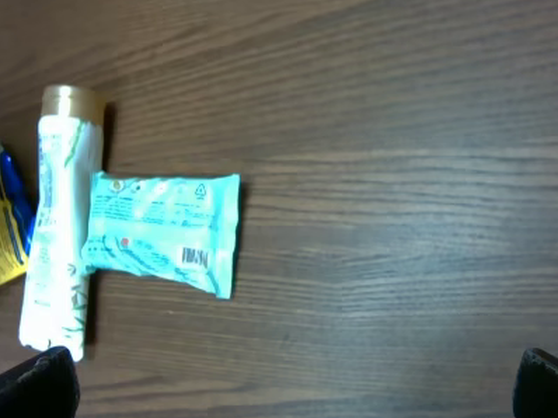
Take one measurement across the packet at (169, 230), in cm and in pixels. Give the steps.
Actual span ≈ 11.4 cm
Endpoints: (88, 223), (235, 237)
Span in the image = √((235 − 88)² + (237 − 223)²) = 148 px
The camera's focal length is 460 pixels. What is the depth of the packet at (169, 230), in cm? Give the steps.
Distance = focal length × actual span / span in the image = 460 × 11.4 / 148 = 35.4 cm
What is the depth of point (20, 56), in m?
0.446
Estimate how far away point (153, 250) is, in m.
0.332
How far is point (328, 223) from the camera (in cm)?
32.1
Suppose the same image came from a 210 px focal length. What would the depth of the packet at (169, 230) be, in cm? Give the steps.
Distance = focal length × actual span / span in the image = 210 × 11.4 / 148 = 16.2 cm
